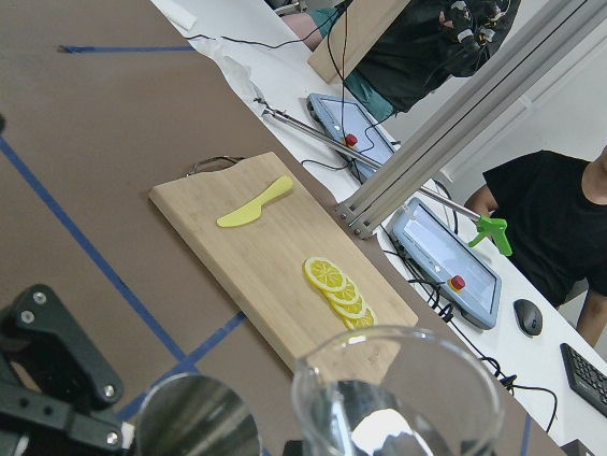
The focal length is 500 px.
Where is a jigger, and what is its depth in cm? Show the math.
Pixel: (199, 417)
Edge pixels: (139, 414), (251, 414)
Size in the image = 251 - 139 = 112 px
Real size ≈ 4.4 cm
Depth = focal length · real size / size in the image = 500 · 4.4 / 112 = 19.6 cm
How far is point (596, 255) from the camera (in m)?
1.600
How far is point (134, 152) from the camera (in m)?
0.587
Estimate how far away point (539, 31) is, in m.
0.599
